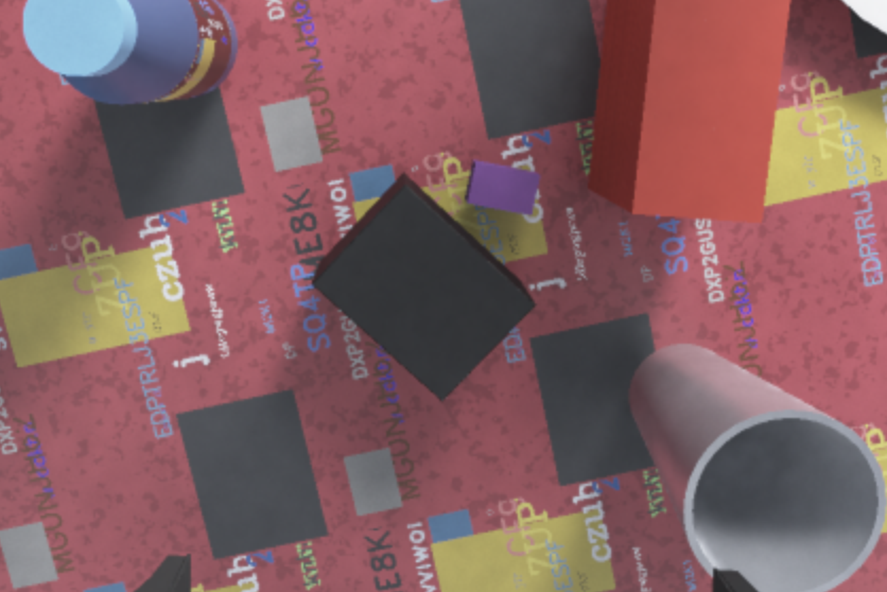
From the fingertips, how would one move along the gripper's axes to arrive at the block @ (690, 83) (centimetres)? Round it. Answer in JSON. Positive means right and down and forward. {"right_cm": 10, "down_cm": -8, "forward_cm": 19}
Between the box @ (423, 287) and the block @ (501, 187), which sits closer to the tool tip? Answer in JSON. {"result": "box"}
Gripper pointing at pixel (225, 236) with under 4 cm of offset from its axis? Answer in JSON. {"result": false}
